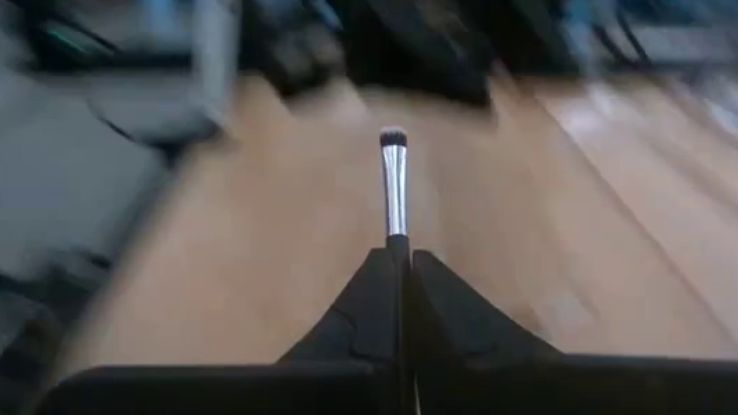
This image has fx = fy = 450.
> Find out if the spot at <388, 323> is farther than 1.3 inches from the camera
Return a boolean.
true
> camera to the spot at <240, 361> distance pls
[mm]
215 millimetres
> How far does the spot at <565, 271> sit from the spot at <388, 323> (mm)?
230 millimetres
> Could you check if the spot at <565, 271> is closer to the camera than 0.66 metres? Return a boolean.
true
